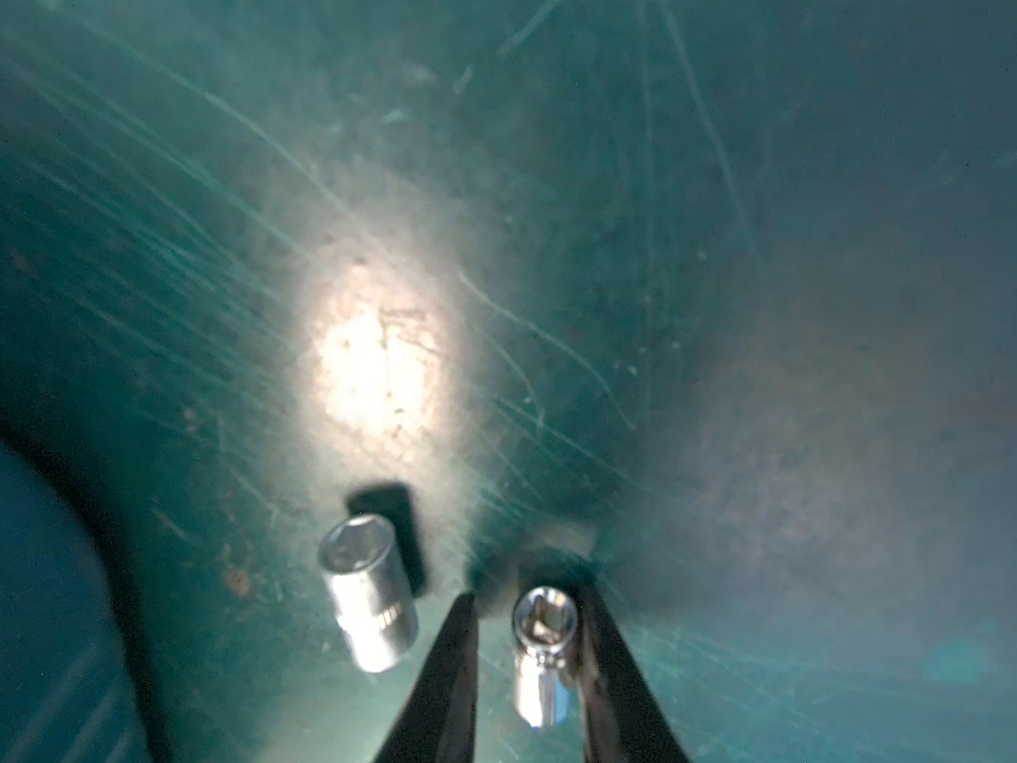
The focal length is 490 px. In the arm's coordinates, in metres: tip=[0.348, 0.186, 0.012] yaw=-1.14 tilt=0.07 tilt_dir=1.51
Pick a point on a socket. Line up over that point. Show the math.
Socket: at (545, 655)
Going straight down, the gripper lands at: (519, 642)
Offset right in the image ≈ 0.005 m
Offset up in the image ≈ 0.008 m, after correcting for the viewing angle (in raw pixels, the point is below the landing spot)
Image right, in the arm's axes = (cos(yaw), sin(yaw)) = (cos(-1.14), sin(-1.14)) = (0.418, -0.909)
Image up, in the arm's axes = (-sin(yaw), cos(yaw)) = (0.909, 0.418)
Move = offset right * image right + offset up * image up = 0.005 * (0.418, -0.909) + 0.008 * (0.909, 0.418) = (0.009, -0.001) m
Target = tip + move = (0.348, 0.186) + (0.009, -0.001) = (0.357, 0.185) m
Distance to move = sqrt(0.009^2 + (-0.001)^2) = 0.009 m
Lined up to begin with (within 0.02 m)? 0.009 < 0.02, so yes
